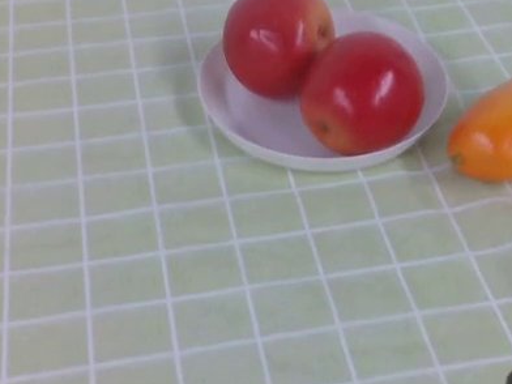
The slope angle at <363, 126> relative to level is 80 degrees.
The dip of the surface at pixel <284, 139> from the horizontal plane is 1 degree.
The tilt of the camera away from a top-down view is 46 degrees.
